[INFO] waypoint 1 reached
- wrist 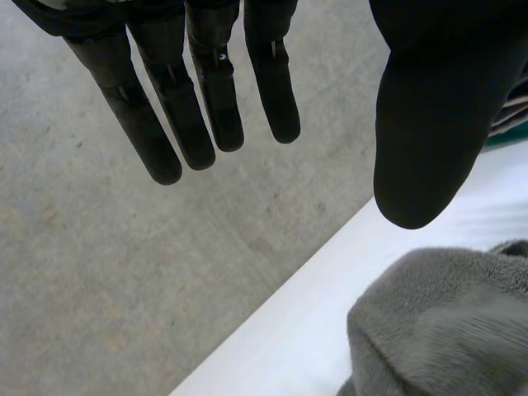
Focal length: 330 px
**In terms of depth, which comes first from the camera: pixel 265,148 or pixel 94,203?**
pixel 94,203

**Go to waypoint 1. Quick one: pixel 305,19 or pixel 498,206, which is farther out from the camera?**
pixel 305,19

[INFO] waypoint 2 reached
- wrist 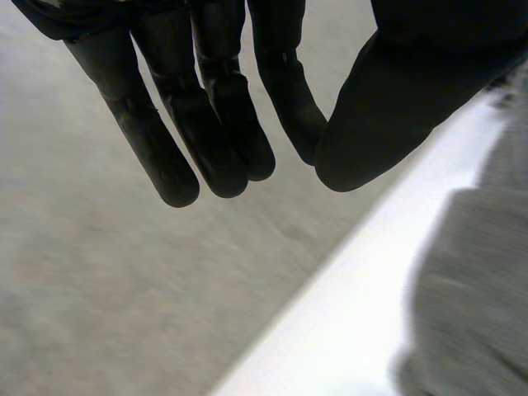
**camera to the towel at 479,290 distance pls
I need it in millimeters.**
approx. 363 mm

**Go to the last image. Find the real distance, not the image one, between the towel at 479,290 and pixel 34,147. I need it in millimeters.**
approx. 758 mm

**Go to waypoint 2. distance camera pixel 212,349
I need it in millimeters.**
approx. 662 mm

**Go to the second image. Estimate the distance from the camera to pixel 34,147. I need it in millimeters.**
approx. 616 mm

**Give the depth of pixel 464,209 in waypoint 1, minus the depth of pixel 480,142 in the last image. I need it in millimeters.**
-152 mm

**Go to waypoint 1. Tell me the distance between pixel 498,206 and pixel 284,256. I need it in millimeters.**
approx. 427 mm

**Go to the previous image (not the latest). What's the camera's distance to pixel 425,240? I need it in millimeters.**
approx. 500 mm

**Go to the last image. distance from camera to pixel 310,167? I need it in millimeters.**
approx. 770 mm

